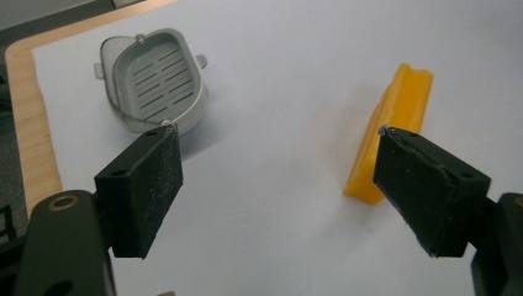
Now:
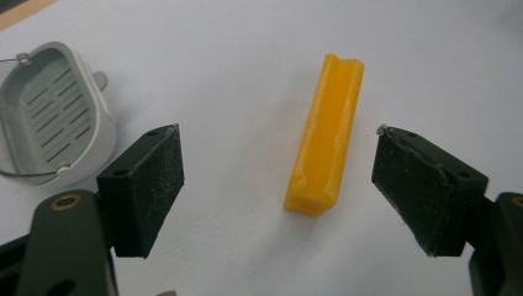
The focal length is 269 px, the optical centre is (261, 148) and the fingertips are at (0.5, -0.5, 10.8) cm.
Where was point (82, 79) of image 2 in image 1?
[190, 56]
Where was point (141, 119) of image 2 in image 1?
[221, 102]
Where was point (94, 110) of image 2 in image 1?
[199, 80]
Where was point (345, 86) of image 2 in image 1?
[418, 89]
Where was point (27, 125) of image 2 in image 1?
[131, 90]
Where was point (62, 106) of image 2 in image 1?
[163, 78]
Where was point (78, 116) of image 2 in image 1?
[177, 87]
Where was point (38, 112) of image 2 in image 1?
[142, 81]
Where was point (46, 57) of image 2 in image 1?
[156, 40]
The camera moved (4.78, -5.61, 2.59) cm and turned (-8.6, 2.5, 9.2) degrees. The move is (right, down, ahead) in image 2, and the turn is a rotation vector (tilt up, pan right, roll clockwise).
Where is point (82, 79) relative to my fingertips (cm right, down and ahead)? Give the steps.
In image 1: (190, 56)
Lens distortion: small
Corrected for the turn = (190, 56) rotated by (8.6, -2.5, -9.2) degrees = (154, 21)
Shift in x = 154 − 82 = 72 px
Pixels from centre = 154 − 261 = -107 px
Depth = (focal length × move right − pixels from centre × move ahead) ÷ shift = (269 × 4.78 − (-107) × 2.59) ÷ 72 = (1285.82 − (-277.13)) ÷ 72 = 1562.95 ÷ 72 = 21.7 cm
Right of the camera ≈ -14.6 cm
Down from the camera ≈ -5.6 cm
From the fingertips = (right, down, depth) − fingertips = (-14.6, -5.6, 21.7) − (0.5, -0.5, 10.8) = (-15.1, -5.1, 10.9) cm
Would closing now pinch that exact spot? no
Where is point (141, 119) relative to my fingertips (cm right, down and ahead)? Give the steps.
In image 1: (221, 102)
Lens distortion: small
Corrected for the turn = (221, 102) rotated by (8.6, -2.5, -9.2) degrees = (197, 67)
Shift in x = 197 − 141 = 56 px
Pixels from centre = 197 − 261 = -64 px
Depth = (focal length × move right − pixels from centre × move ahead) ÷ shift = (269 × 4.78 − (-64) × 2.59) ÷ 56 = (1285.82 − (-165.76)) ÷ 56 = 1451.58 ÷ 56 = 25.9 cm
Right of the camera ≈ -11.7 cm
Down from the camera ≈ -2.9 cm
From the fingertips = (right, down, depth) − fingertips = (-11.7, -2.9, 25.9) − (0.5, -0.5, 10.8) = (-12.2, -2.4, 15.1) cm
Would closing now pinch that exact spot? no
